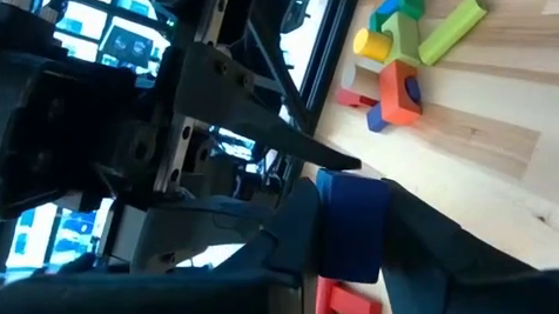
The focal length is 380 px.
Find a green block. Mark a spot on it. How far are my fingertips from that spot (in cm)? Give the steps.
Where the fingertips would meet: pixel (345, 201), depth ≈ 11.0 cm
Green block: pixel (464, 18), depth ≈ 34.9 cm
Forward = object depth − fingertip depth = 34.9 − 11.0 = 23.9 cm
Right of the fingertips ≈ 13.2 cm
Down from the fingertips ≈ -12.6 cm
Straight-line distance = √(forward² + right² + down²) = √(23.9² + 13.2² + (-12.6)²) = 30.1 cm
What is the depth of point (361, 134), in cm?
48.8
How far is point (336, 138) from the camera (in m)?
0.545
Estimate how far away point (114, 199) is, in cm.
15.7
